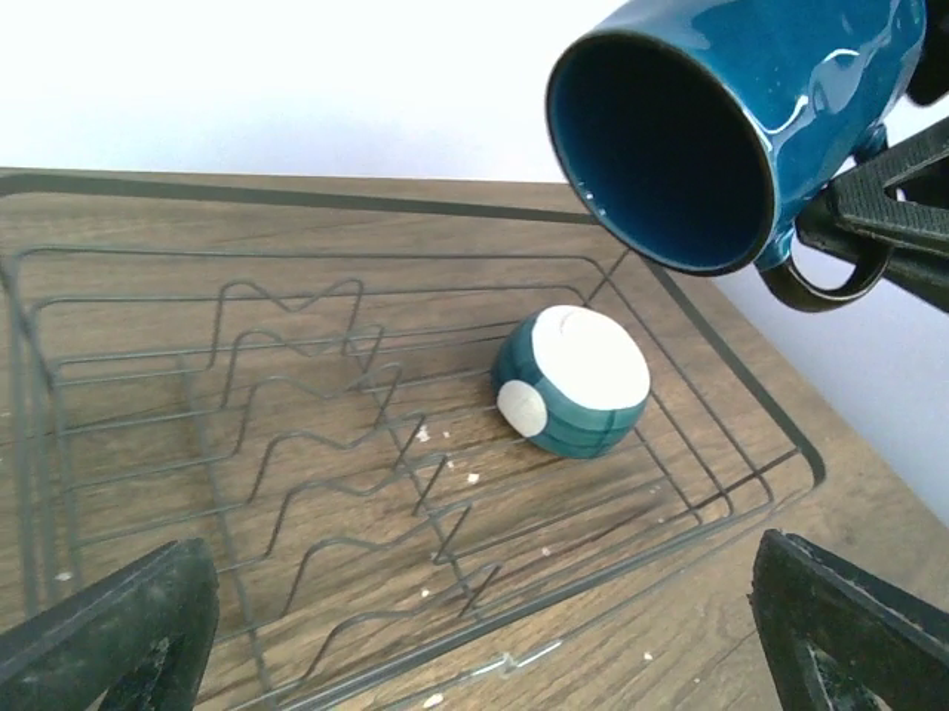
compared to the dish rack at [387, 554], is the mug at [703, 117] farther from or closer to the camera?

Closer

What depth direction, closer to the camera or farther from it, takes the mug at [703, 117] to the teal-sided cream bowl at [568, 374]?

Farther

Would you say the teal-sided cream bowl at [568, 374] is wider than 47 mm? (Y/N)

Y

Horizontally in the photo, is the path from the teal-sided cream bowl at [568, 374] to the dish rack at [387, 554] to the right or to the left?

Left

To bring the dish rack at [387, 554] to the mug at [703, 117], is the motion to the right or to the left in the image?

Right

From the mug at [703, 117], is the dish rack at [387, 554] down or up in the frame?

Down

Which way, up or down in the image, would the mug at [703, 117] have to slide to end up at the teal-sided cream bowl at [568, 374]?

Down

